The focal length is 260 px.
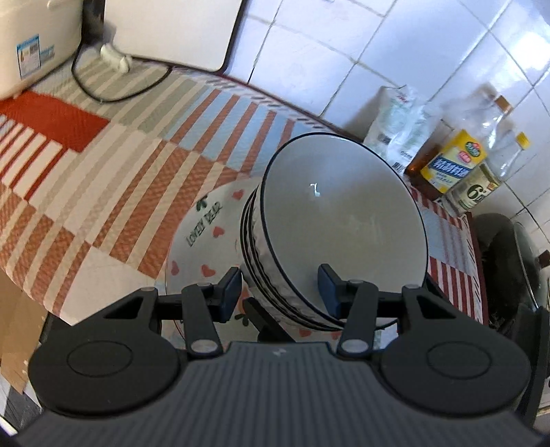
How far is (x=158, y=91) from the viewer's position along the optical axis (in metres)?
0.34

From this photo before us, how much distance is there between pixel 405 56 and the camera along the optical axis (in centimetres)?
32.0

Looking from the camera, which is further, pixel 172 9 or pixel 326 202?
pixel 172 9

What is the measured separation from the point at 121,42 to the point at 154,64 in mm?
92

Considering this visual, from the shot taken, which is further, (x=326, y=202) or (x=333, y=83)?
(x=333, y=83)

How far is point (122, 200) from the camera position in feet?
0.78

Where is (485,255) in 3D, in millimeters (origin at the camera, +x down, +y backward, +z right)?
(101, -452, 495)

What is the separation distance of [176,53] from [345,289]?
457mm

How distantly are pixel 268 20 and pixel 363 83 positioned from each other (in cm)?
19.3

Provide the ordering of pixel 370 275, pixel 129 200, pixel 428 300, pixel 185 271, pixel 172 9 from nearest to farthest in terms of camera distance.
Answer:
pixel 428 300 < pixel 370 275 < pixel 185 271 < pixel 129 200 < pixel 172 9

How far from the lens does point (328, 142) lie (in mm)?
167

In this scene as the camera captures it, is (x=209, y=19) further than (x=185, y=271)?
Yes

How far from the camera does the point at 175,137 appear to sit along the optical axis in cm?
30.5

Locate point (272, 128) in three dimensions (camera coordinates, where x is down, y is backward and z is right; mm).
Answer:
(-132, -381, -8)

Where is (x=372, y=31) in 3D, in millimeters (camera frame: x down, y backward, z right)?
(-284, -304, 149)

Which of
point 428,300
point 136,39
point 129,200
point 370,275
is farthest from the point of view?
point 136,39

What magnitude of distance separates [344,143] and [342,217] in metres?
0.05

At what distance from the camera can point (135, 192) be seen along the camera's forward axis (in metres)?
0.25

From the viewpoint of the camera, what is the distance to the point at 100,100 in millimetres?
288

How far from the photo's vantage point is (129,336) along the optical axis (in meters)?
0.06

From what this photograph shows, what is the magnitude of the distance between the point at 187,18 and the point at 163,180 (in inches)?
11.26

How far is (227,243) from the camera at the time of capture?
234 millimetres

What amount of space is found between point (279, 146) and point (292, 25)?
20.7cm
